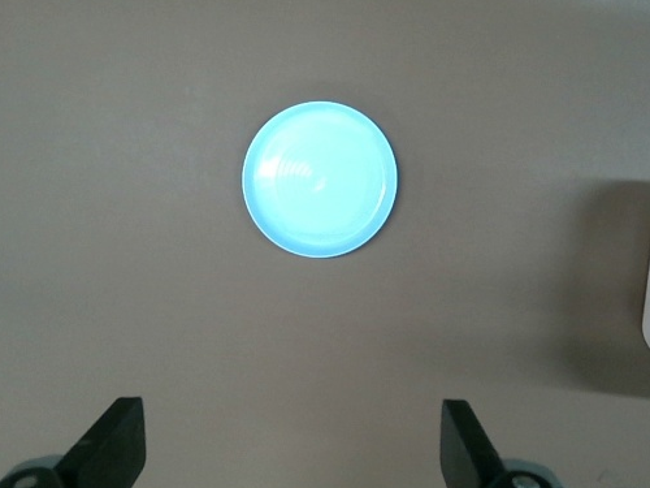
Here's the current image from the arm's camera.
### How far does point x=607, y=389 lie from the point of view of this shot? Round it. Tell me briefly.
It's 61 centimetres away.

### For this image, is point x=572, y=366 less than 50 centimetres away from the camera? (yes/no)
No

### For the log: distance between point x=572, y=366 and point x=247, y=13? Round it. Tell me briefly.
Looks like 58 centimetres.

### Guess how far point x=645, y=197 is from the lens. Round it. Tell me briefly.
Roughly 59 centimetres from the viewpoint.

